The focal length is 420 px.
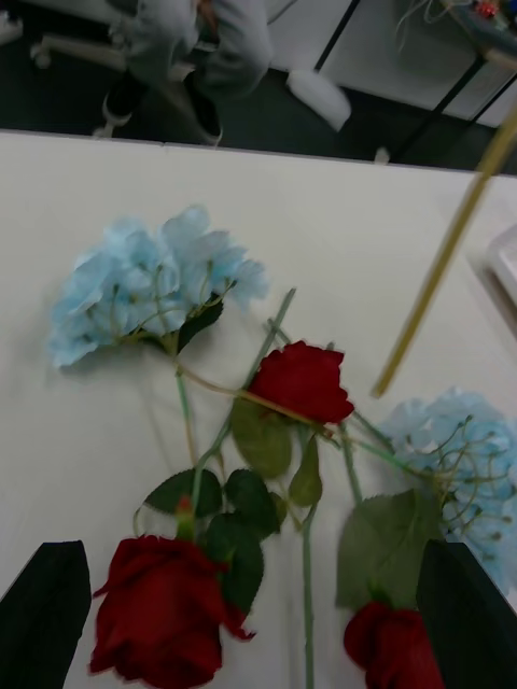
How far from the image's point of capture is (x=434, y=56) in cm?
237.4

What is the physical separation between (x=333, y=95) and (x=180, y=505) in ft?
7.753

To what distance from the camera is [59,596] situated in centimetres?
9.4

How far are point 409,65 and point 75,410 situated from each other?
2.832 m

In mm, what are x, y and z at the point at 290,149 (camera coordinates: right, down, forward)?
(154, -891, 1909)

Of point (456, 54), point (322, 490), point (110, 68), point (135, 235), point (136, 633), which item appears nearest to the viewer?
point (136, 633)

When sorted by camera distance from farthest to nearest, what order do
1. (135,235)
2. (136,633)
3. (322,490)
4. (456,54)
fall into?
(456,54)
(322,490)
(135,235)
(136,633)

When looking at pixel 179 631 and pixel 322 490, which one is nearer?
pixel 179 631

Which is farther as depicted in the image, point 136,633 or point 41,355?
point 41,355

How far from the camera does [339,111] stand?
2.142m

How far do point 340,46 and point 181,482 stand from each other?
2526 millimetres

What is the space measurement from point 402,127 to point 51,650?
2.973 m

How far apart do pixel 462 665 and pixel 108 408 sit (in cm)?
26.8

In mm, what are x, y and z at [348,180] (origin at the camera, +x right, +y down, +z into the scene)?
(132, -237, 605)

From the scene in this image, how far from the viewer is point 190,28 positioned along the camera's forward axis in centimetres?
109.7

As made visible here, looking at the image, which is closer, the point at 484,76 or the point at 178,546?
the point at 178,546

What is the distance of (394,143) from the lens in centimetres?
239.9

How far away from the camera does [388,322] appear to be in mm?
497

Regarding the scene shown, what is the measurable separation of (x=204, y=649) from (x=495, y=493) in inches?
9.28

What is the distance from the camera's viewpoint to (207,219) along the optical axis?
0.288m

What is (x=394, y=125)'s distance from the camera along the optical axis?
8.239ft

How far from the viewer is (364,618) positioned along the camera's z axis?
30.3 centimetres

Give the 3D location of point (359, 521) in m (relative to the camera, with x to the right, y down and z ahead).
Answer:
(0.085, 0.146, 0.346)
